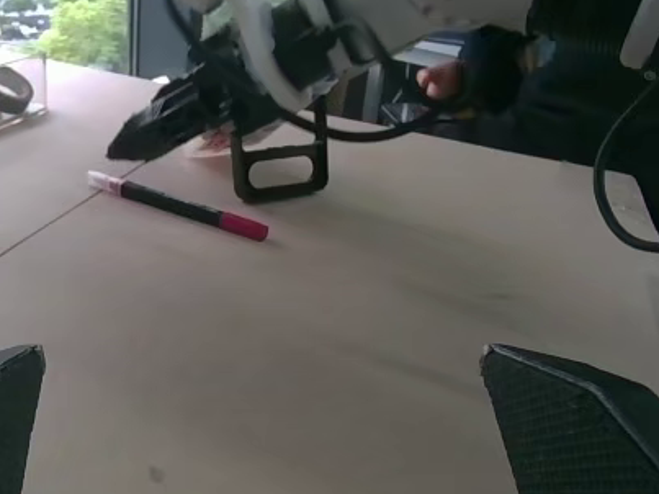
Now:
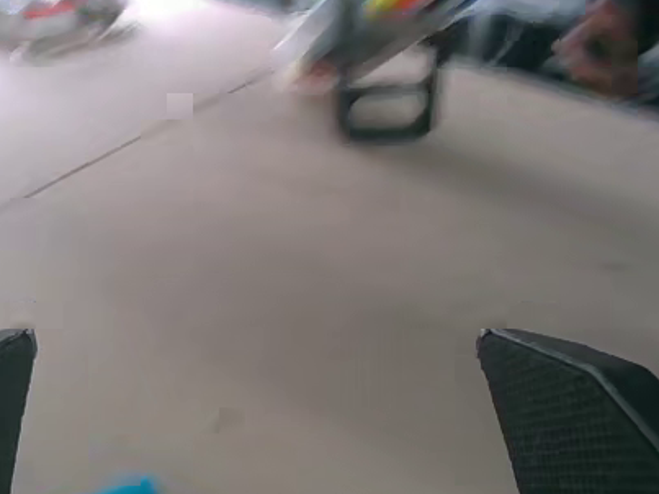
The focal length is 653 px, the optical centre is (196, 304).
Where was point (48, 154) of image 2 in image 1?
out of view
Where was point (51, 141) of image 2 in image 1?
out of view
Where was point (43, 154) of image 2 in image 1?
out of view
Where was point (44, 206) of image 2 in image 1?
out of view
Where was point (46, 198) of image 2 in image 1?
out of view
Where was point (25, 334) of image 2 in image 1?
on the gripper
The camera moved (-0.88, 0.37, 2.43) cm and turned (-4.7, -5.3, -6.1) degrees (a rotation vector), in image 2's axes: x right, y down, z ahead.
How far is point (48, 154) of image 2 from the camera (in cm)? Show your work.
Same point in image 1: out of view, so can't triangulate
Depth ≈ 38.8 cm
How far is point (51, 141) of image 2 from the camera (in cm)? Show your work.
Same point in image 1: out of view, so can't triangulate
Depth ≈ 40.3 cm
